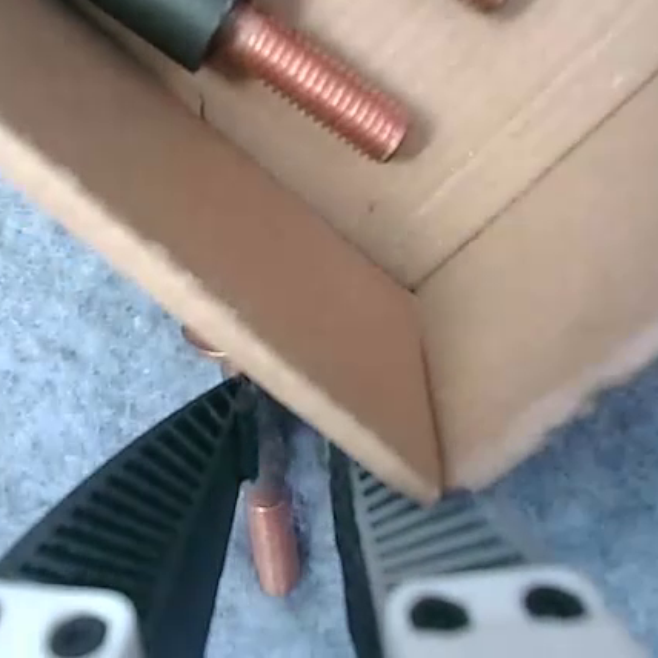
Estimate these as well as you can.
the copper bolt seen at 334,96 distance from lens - 10.0cm
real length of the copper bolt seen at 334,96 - 3.0cm
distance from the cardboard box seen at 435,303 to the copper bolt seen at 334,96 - 3.7cm
